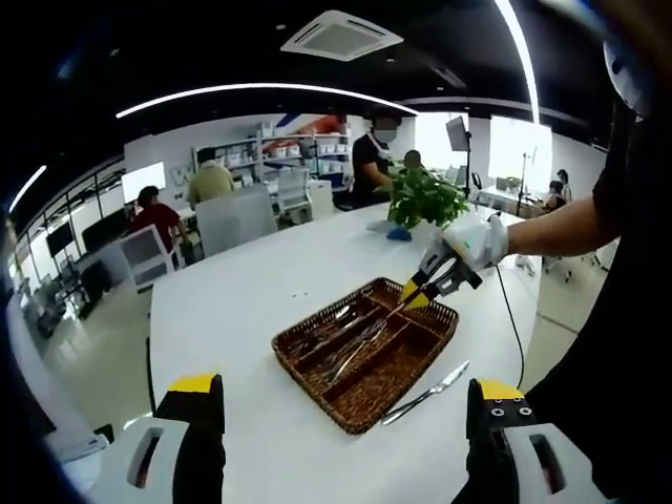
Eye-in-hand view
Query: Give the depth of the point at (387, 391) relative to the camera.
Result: about 36.2 cm
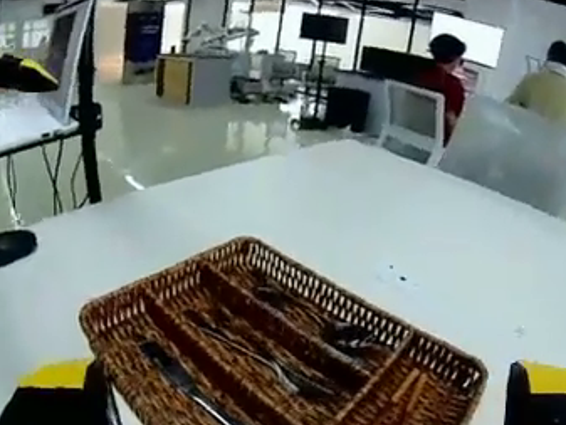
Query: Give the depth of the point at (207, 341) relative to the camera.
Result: about 36.3 cm
